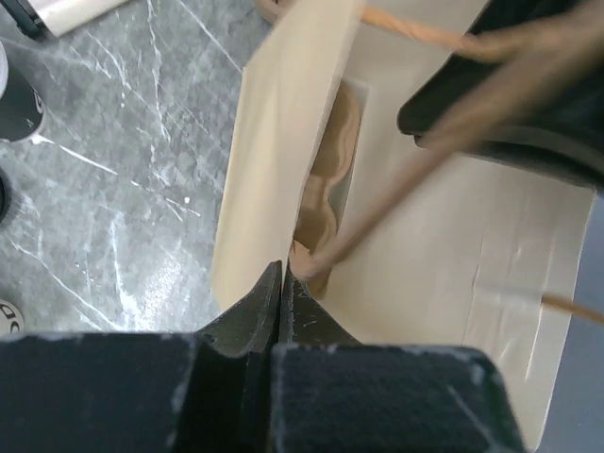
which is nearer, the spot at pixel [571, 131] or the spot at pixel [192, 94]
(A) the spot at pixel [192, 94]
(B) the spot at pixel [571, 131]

B

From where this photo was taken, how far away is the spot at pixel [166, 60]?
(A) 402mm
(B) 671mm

A

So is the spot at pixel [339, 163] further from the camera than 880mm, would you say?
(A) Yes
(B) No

B

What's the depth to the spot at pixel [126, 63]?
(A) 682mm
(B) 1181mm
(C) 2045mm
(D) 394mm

D

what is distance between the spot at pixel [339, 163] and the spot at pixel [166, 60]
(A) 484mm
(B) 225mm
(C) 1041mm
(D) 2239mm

B

